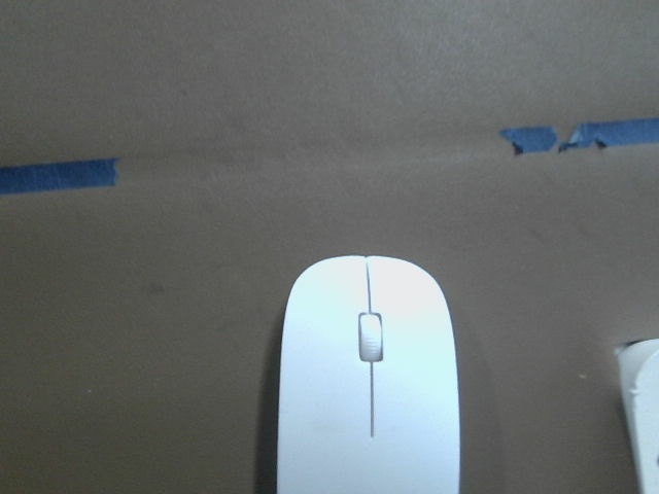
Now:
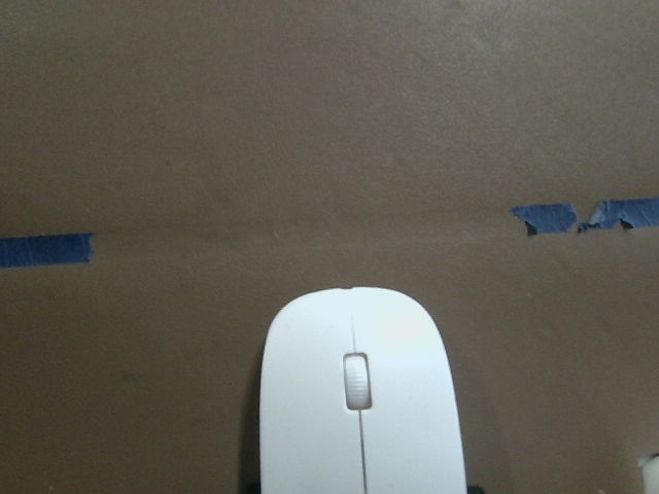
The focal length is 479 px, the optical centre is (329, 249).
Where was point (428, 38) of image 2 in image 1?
out of view
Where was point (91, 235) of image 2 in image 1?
[115, 160]
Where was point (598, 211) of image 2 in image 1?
[576, 132]
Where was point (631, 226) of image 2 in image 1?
[605, 146]
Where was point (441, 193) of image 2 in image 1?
[437, 118]
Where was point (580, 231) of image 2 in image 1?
[560, 150]
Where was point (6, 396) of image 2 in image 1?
[42, 310]
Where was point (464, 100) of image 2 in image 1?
[456, 33]
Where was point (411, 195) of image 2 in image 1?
[410, 119]
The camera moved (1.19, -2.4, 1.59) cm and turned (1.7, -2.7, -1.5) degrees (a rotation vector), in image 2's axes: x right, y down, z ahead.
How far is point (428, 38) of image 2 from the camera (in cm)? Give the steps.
In image 1: out of view, so can't triangulate
Estimated depth ≈ 17.1 cm
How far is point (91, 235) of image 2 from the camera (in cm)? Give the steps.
In image 1: (115, 160)
Lens distortion: small
Corrected for the turn = (115, 160) rotated by (-1.7, 2.7, 1.5) degrees = (145, 171)
Disparity in y = 171 - 235 = -64 px
Pixels from centre = 171 - 249 = -78 px
Depth = (focal length · move down - pixels from centre · move ahead) / disparity = (479 · (-2.4) - (-78) · 1.59) / (-64) = (-1149.6 - (-124.02)) / (-64) = -1025.58 / (-64) = 16.0 cm
